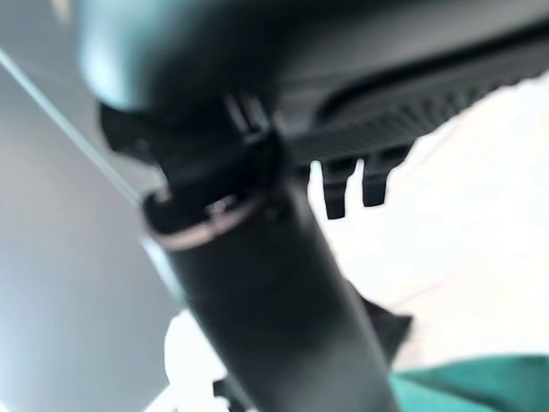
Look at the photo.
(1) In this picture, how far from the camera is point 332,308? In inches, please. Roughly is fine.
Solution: 3 in.
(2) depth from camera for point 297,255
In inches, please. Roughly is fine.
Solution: 3 in.
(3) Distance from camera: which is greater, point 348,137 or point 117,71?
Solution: Point 348,137.
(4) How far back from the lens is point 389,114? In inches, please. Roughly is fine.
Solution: 3 in.
